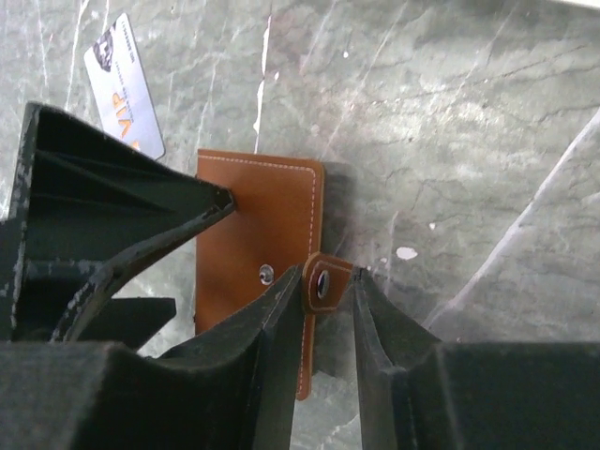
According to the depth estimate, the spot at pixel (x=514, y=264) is 13.2 centimetres from the camera.
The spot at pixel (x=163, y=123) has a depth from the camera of 23.8 centimetres.
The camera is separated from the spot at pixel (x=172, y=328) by 26.3 centimetres.
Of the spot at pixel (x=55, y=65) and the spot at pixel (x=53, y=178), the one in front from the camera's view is the spot at pixel (x=53, y=178).
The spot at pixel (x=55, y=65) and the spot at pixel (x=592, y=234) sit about 34.1 centimetres from each other.
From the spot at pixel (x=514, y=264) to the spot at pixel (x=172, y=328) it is 20.7 centimetres.
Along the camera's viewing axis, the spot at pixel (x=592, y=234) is 11.6 centimetres out.
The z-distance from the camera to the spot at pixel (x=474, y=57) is 13.0 centimetres.
